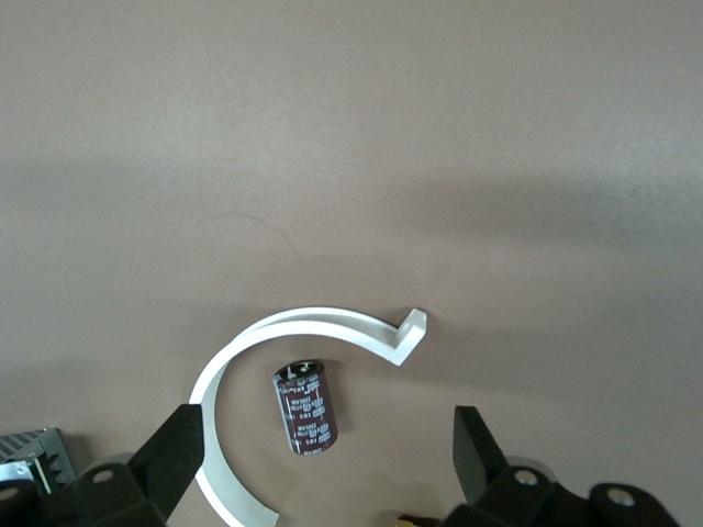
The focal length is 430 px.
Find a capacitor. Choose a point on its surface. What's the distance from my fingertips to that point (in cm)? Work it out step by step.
Where the fingertips would meet: pixel (328, 429), depth ≈ 16.4 cm
Capacitor: pixel (301, 381), depth ≈ 23.6 cm
Forward = object depth - fingertip depth = 23.6 - 16.4 = 7.2 cm
Right of the fingertips ≈ -1.9 cm
Down from the fingertips ≈ 0.1 cm
Total distance = √(forward² + right² + down²) = √(7.2² + (-1.9)² + 0.1²) = 7.4 cm
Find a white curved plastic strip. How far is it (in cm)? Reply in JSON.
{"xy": [237, 507], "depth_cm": 26.9}
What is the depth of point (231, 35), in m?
0.224
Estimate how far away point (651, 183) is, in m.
0.216
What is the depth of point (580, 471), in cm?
25.4
